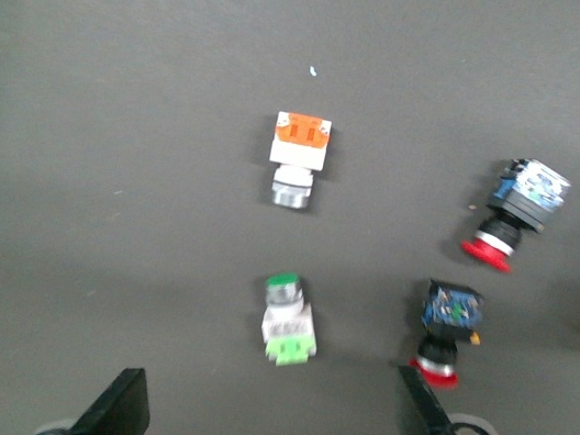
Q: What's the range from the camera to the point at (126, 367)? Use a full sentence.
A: The distance from the camera to the point at (126, 367) is 14.0 in.
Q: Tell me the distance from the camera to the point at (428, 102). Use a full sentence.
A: From where the picture was taken, the point at (428, 102) is about 12.2 in away.
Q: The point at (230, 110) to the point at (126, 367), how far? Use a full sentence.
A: The segment joining the point at (230, 110) and the point at (126, 367) has a length of 9.0 in.
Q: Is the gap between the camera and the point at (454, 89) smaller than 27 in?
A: Yes
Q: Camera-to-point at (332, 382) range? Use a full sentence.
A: Measured from the camera, the point at (332, 382) is 13.8 in away.
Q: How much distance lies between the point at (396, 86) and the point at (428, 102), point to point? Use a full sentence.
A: The distance of the point at (396, 86) from the point at (428, 102) is about 1.1 in.
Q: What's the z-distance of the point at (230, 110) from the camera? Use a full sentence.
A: From where the picture was taken, the point at (230, 110) is about 12.4 in away.
